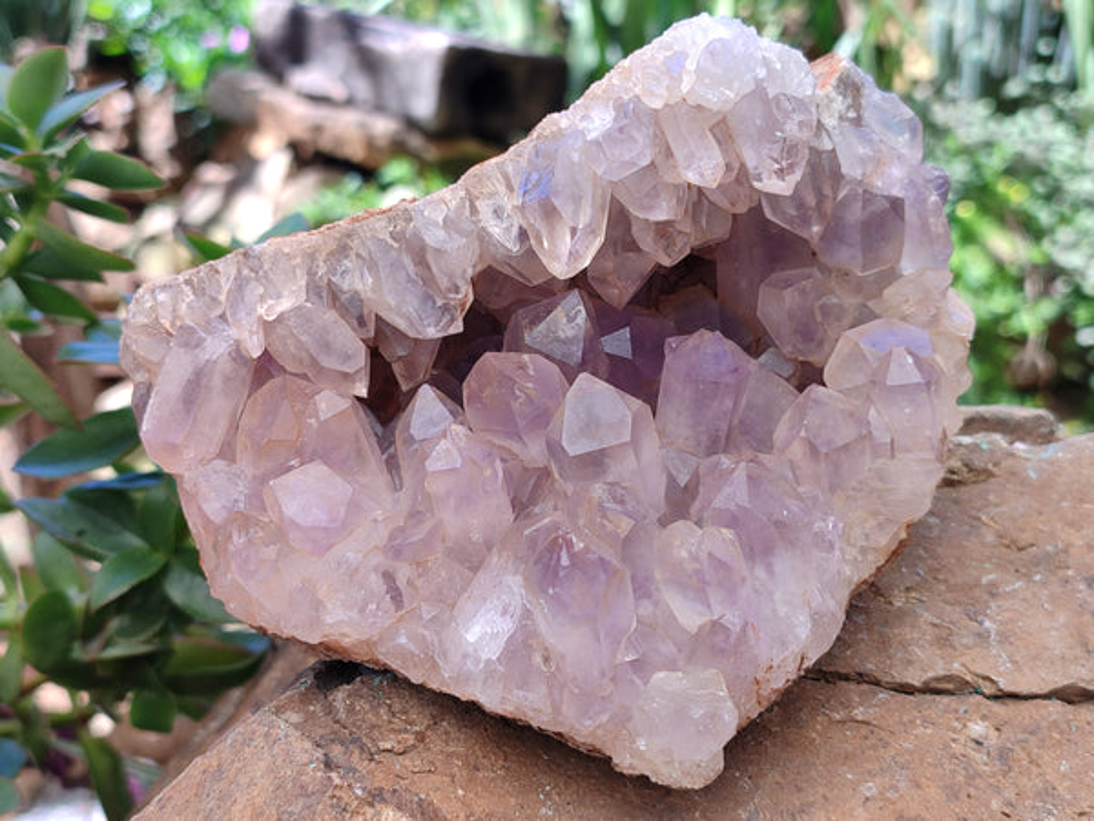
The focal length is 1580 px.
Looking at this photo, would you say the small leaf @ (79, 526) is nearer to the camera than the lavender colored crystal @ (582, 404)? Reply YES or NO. NO
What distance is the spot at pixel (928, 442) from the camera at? 0.293 m
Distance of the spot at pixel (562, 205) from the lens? 0.272 m
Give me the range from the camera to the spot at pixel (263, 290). 0.278 m
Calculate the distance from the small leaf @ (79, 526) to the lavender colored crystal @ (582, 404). 0.146 m
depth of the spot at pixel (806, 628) 0.272 m
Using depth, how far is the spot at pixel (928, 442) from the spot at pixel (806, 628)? 0.046 m
